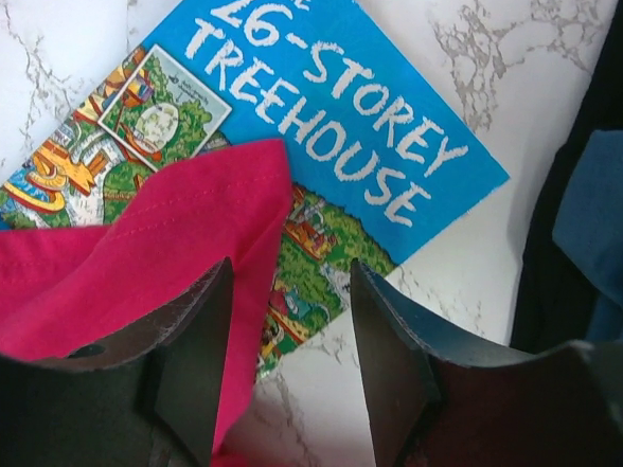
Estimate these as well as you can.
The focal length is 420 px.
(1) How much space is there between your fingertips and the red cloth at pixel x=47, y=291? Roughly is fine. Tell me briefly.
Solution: approx 95 mm
